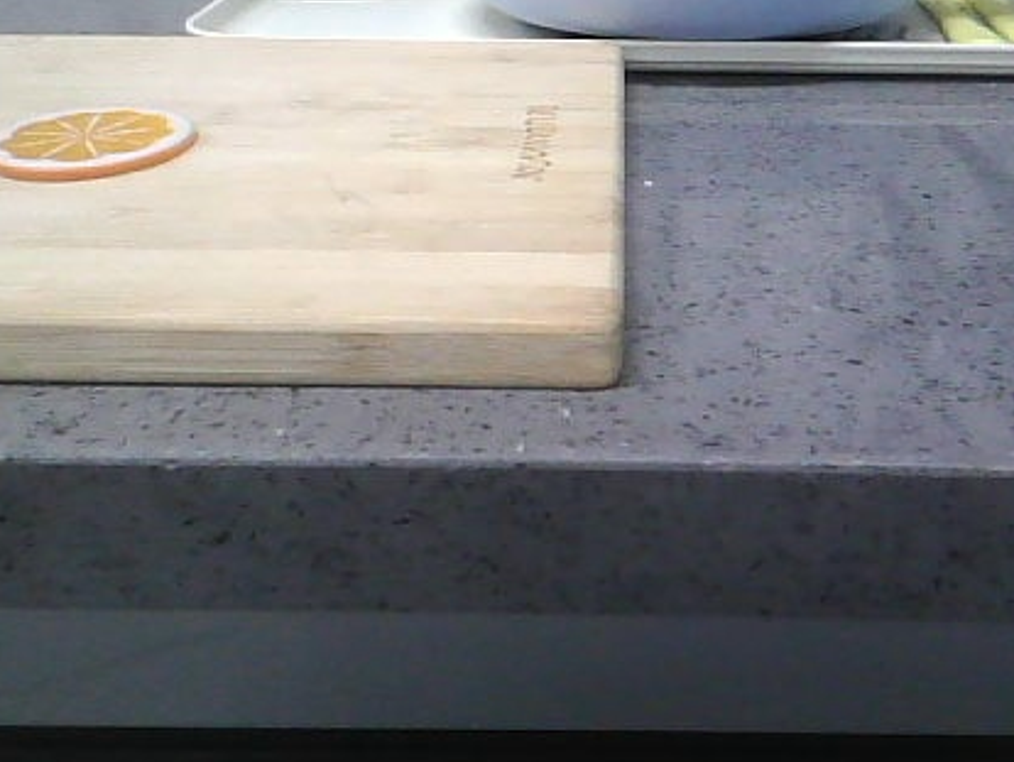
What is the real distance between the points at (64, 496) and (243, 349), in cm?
4.6
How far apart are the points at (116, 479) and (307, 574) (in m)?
0.043
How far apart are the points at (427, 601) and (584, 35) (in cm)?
28.0
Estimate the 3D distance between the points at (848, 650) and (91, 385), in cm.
18.4
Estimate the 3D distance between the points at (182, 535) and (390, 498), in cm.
4.5
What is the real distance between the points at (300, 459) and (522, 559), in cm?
5.0
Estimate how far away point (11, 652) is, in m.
0.286
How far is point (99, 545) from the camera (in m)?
0.252
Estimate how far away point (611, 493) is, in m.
0.245
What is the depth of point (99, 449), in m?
0.245
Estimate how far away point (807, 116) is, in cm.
48.5
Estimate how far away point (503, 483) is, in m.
0.245
